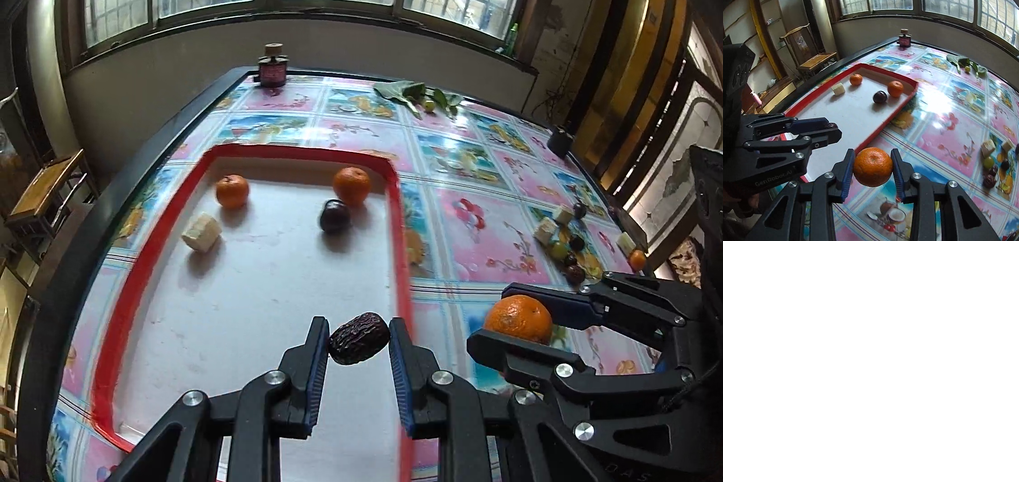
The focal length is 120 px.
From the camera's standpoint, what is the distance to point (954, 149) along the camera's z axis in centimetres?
18.2

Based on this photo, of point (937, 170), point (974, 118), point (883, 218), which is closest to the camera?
point (883, 218)

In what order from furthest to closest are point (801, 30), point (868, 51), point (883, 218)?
point (801, 30)
point (868, 51)
point (883, 218)

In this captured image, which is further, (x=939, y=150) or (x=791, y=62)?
(x=791, y=62)

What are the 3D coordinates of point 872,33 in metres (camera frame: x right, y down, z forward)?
(0.009, -1.123, 1.321)

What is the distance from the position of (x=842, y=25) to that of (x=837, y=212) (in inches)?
82.09

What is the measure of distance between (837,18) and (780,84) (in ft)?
4.500

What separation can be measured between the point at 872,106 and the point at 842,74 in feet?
0.506

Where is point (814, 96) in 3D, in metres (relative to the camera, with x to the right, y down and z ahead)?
(-0.151, -0.065, 0.302)

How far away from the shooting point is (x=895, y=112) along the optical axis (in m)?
0.216

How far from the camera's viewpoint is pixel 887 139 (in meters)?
0.217

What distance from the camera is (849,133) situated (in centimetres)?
23.2

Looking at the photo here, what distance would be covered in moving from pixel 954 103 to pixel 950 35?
3.577ft

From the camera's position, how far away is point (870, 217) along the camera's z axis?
5.39 inches

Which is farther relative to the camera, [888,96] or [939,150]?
[888,96]

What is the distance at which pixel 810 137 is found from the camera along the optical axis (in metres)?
0.117

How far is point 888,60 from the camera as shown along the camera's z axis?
1.363 feet

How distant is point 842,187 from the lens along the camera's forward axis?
6.7 centimetres

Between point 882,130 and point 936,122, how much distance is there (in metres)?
0.111

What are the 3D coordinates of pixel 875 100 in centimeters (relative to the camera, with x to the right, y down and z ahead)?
(1.0, -4.2, 25.9)

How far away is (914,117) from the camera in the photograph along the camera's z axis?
0.784ft

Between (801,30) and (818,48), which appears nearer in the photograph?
(801,30)

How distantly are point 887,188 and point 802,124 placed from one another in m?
0.149
